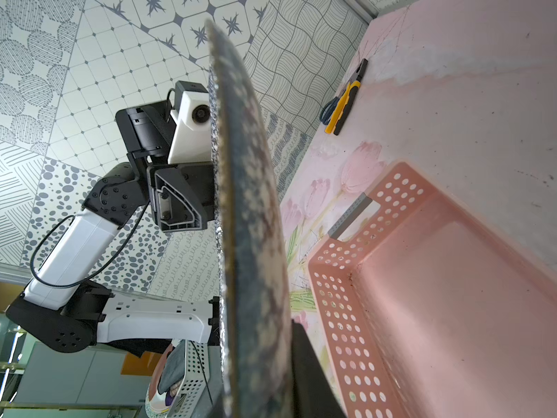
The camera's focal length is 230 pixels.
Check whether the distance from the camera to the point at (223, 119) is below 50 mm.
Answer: nope
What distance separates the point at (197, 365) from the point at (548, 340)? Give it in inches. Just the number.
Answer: 31.5
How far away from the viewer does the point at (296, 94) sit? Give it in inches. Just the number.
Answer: 26.5
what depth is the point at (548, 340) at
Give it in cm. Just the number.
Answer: 20.5
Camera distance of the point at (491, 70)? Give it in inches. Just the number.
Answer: 12.4
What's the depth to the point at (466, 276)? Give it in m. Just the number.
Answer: 0.266
